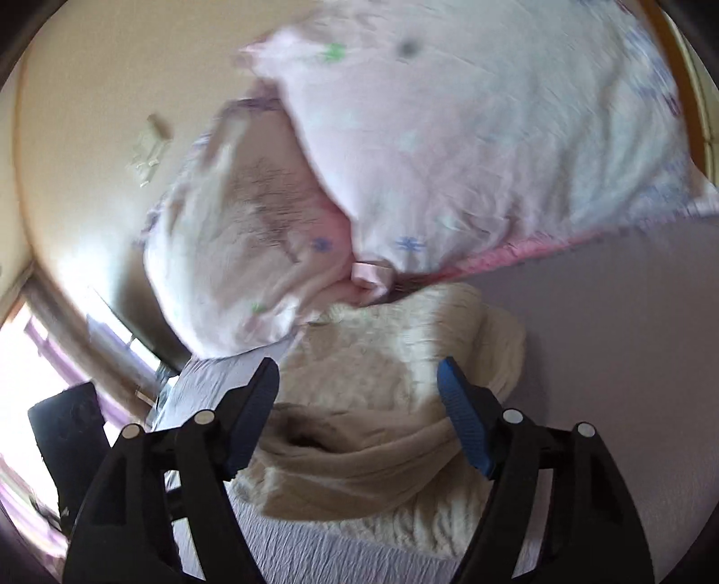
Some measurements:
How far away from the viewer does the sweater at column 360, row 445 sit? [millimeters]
130
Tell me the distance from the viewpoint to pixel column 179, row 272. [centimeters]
37.8
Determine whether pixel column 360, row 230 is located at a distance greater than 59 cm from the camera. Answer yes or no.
No.
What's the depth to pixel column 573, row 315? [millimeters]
167
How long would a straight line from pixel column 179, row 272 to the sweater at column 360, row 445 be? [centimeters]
39.8
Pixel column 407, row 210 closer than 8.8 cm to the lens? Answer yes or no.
No.
